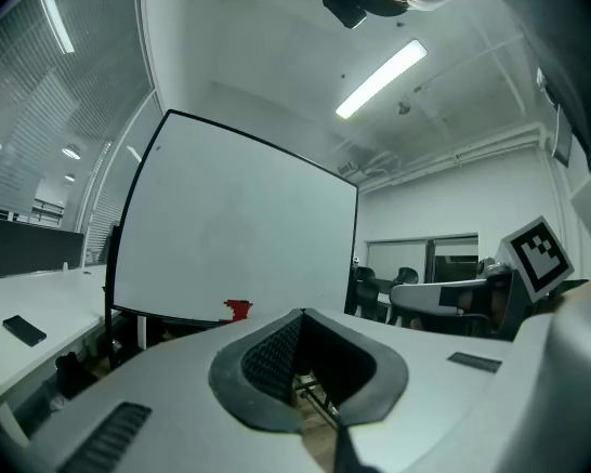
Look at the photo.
### Let me check the distance from point x=223, y=153 to the eraser at x=238, y=309. Answer in a sentence.
As the crow flies, point x=223, y=153 to the eraser at x=238, y=309 is 63.0 centimetres.

### closer to camera: the eraser at x=238, y=309 or point x=409, y=140? Answer in a sentence.
Between the eraser at x=238, y=309 and point x=409, y=140, the one that comes first in depth is the eraser at x=238, y=309.

### What distance separates point x=223, y=153 from the camera? Answer in a sentence.
From where the picture was taken, point x=223, y=153 is about 59.9 centimetres away.

### Point x=301, y=121 or point x=259, y=235: which one is farther away from the camera? Answer in a sentence.
Between point x=301, y=121 and point x=259, y=235, the more distant from the lens is point x=301, y=121.

### What distance separates point x=180, y=179 from the camera? Answer in a sentence.
The z-distance from the camera to point x=180, y=179 is 52.4 centimetres.

### Compute the depth of point x=222, y=94 in camera coordinates. Answer in a sentence.
Point x=222, y=94 appears at a camera distance of 208.3 centimetres.

